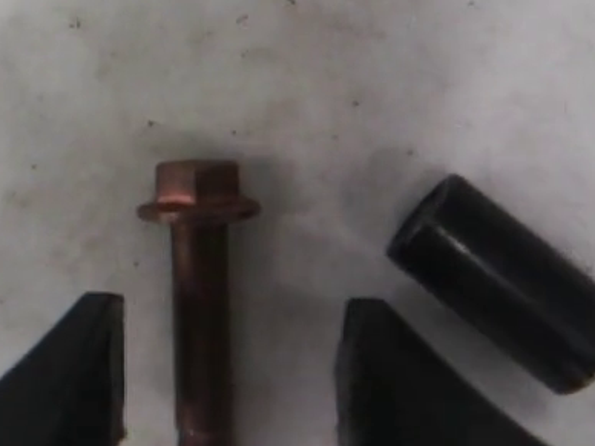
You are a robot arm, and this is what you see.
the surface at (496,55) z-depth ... 13.5 centimeters
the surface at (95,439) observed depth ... 9.9 centimeters
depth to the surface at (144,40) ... 13.5 centimeters
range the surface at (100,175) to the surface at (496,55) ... 7.4 centimeters
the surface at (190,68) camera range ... 13.5 centimeters
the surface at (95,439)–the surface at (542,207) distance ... 8.3 centimeters
